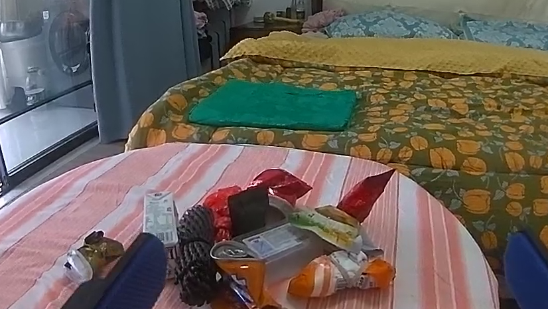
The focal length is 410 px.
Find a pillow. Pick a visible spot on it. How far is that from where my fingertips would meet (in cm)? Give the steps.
Where the fingertips would meet: at (337, 238), depth ≈ 12.9 cm
Pillow: at (368, 24), depth ≈ 213.5 cm
Ahead = object depth − fingertip depth = 213.5 − 12.9 = 200.6 cm
Right of the fingertips ≈ 18.5 cm
Down from the fingertips ≈ -58.0 cm
Total distance = √(ahead² + right² + down²) = √(200.6² + 18.5² + (-58.0)²) = 209.6 cm
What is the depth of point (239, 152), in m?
0.703
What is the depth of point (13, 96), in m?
2.391
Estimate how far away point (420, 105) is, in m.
0.971
